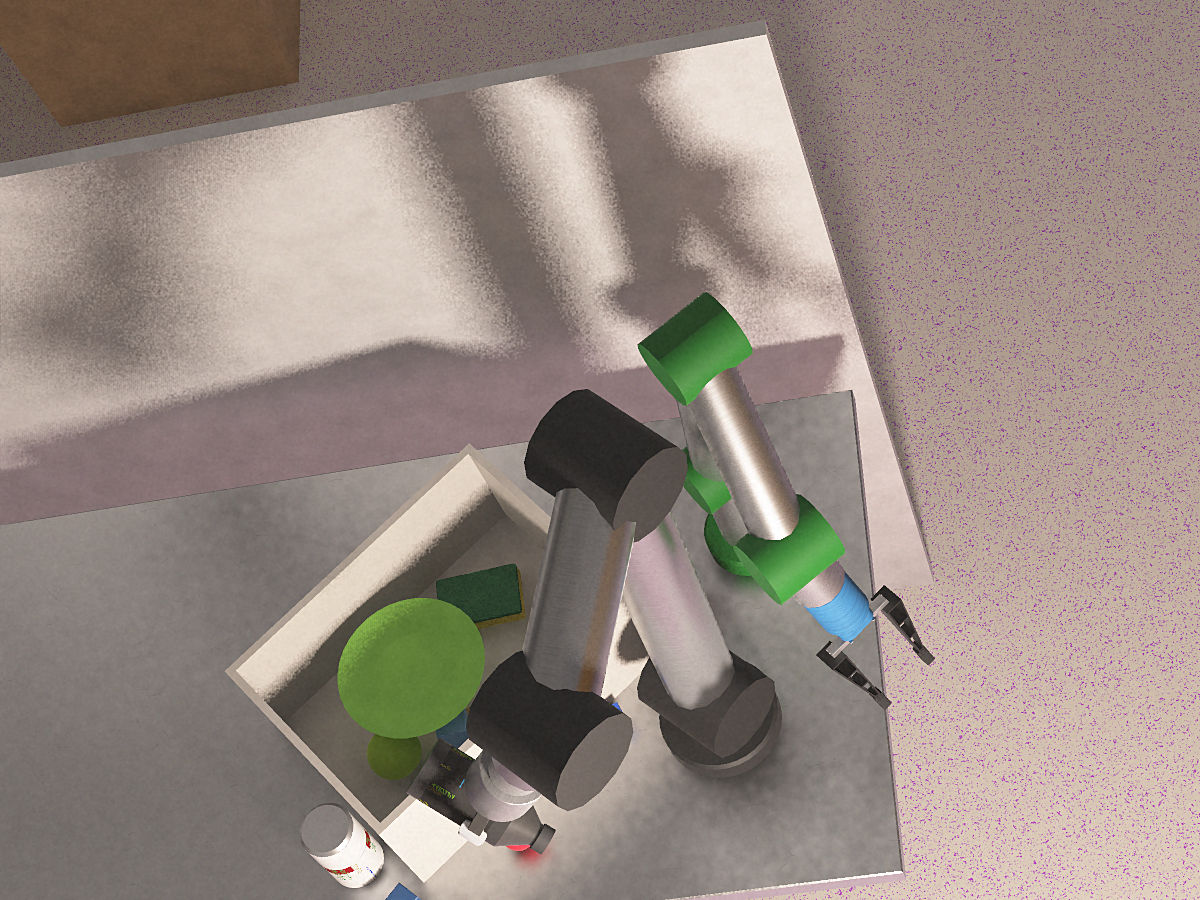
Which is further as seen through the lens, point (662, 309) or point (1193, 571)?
point (1193, 571)

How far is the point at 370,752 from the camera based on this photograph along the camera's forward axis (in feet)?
10.006

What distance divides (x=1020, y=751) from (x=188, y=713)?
1.285m

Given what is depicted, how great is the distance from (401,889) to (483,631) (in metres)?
0.346

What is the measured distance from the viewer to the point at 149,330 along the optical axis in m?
3.202

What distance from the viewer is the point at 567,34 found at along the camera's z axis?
462.2 cm

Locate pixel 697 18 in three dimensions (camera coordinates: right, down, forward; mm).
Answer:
(175, -774, 4567)

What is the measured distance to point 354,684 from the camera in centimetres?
306.6

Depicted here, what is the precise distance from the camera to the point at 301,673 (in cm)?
312.1

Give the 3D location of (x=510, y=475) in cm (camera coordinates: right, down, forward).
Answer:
(-11.4, 3.3, 325.3)

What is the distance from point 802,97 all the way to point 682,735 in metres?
1.744

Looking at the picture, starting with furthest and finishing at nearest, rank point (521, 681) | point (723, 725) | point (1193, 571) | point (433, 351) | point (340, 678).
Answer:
1. point (1193, 571)
2. point (433, 351)
3. point (340, 678)
4. point (723, 725)
5. point (521, 681)

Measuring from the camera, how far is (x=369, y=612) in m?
3.144

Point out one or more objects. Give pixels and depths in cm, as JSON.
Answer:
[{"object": "plate", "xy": [411, 668], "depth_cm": 306.9}, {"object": "can", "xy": [341, 845], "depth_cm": 293.5}]

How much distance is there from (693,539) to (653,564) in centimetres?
56.6

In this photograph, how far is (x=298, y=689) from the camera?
10.296 ft

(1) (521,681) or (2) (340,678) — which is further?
(2) (340,678)

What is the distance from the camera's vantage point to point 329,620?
3.093m
